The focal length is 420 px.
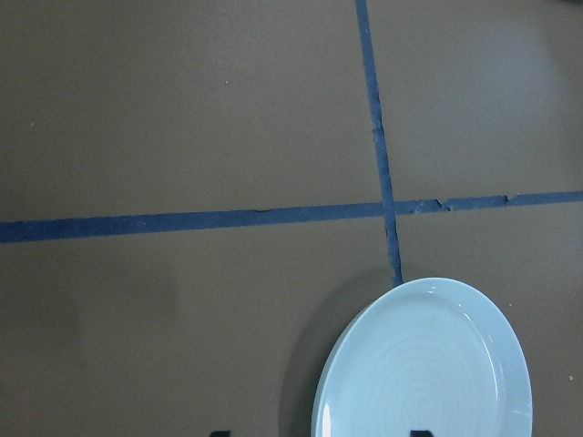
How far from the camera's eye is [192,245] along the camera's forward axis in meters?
0.23

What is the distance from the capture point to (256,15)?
0.876 feet

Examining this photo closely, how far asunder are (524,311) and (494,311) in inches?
2.39

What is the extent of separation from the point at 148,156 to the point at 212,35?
8.5 cm

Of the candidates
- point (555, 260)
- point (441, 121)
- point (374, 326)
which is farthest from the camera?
point (555, 260)

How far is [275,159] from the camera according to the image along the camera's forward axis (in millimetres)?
263

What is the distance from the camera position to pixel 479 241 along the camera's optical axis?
1.103 feet

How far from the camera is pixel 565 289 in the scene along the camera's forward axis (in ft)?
1.25

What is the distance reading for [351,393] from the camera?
0.27 meters

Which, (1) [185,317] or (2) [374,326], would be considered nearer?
(1) [185,317]

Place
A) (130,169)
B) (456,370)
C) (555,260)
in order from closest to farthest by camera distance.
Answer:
(130,169), (456,370), (555,260)

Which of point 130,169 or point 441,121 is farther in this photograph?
point 441,121

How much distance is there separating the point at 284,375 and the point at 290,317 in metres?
0.03

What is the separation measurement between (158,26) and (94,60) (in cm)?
4.1

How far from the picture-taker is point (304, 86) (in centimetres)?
27.8

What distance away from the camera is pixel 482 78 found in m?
0.36

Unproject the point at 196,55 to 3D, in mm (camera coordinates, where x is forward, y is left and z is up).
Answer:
(247, 56, 97)

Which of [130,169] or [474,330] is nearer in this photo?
[130,169]

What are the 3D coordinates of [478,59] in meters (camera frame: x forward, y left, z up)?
(0.358, -0.158, 0.137)

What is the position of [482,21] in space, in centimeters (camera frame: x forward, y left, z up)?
(36.5, -16.5, 17.3)

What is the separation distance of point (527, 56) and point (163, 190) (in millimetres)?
355

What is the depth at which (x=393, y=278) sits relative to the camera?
0.966ft

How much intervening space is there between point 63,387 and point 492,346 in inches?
11.34
